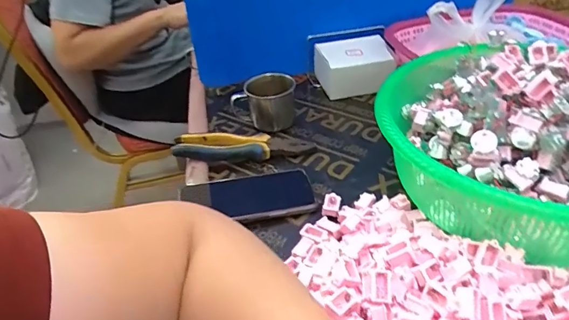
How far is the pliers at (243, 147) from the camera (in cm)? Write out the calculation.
Edges: (170, 147), (316, 147)
Actual size across the line of sight ≈ 20.8 cm
Apparent size = 316 − 170 = 146 px
Focal length ≈ 430 px
Depth = focal length × actual size ÷ apparent size = 430 × 20.8 ÷ 146 = 61.3 cm
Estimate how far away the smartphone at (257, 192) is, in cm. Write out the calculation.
Edges: (179, 199), (309, 180)
Actual size across the line of sight ≈ 16.1 cm
Apparent size = √((309 − 179)² + (199 − 180)²) = 131 px
Depth = focal length × actual size ÷ apparent size = 430 × 16.1 ÷ 131 = 52.8 cm
